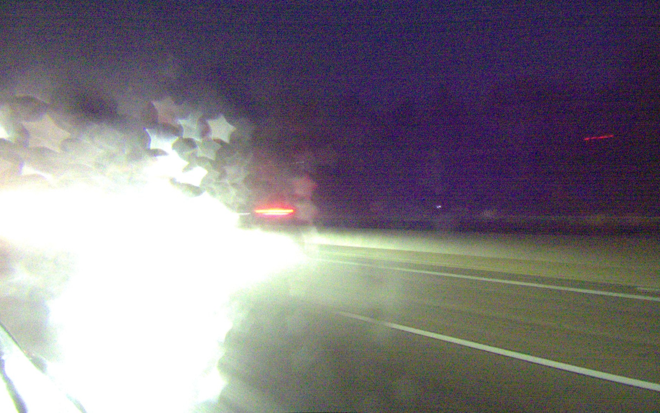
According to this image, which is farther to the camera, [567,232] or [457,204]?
[457,204]

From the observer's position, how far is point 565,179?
28586 mm

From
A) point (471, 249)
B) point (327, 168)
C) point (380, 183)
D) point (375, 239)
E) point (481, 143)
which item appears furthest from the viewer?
point (327, 168)

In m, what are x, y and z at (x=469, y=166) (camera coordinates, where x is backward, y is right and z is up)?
(-35.56, 14.94, 3.97)

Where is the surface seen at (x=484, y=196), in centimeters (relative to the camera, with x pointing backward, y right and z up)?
(-3315, 1546, 83)

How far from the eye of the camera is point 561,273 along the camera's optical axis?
295 inches

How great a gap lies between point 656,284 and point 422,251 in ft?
15.7

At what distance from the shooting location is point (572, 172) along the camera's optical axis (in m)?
31.4

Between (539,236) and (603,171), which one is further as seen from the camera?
(603,171)

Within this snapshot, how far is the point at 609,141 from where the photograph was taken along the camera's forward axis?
3394 centimetres

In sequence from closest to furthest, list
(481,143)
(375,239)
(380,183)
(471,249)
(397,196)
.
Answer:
(471,249)
(375,239)
(481,143)
(397,196)
(380,183)

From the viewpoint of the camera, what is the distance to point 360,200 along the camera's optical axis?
38.0 meters

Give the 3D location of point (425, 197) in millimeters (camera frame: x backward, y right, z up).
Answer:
(-35633, 10448, 814)

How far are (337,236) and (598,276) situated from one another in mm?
7069

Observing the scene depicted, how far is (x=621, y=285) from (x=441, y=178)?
32.3 meters

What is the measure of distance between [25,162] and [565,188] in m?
34.2

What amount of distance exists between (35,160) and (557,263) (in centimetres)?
951

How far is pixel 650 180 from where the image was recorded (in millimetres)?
28673

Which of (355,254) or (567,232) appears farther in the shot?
(355,254)

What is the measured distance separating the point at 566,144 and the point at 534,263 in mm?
32755

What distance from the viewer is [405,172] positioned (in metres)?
36.5

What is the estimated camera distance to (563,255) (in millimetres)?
7572

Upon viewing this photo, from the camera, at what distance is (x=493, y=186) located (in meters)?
31.4
